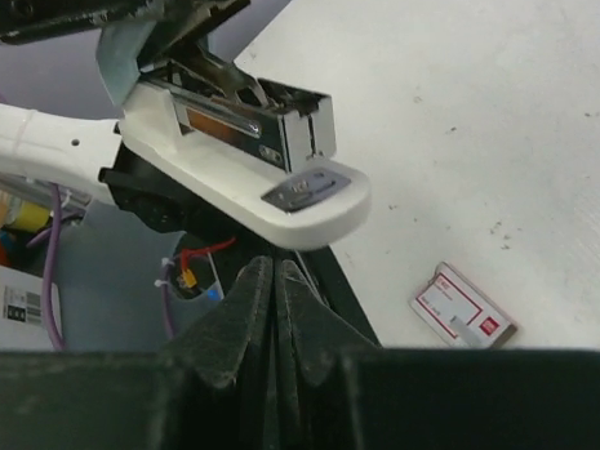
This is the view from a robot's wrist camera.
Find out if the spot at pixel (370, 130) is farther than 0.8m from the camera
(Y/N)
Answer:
N
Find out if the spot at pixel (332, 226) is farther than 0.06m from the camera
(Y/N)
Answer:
Y
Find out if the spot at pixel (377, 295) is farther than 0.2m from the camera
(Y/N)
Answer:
Y
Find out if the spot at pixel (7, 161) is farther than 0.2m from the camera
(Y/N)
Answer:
Y
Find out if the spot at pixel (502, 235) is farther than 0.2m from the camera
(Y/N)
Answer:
Y
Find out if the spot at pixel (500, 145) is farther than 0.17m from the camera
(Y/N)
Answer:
Y
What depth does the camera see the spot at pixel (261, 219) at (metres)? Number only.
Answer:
0.117
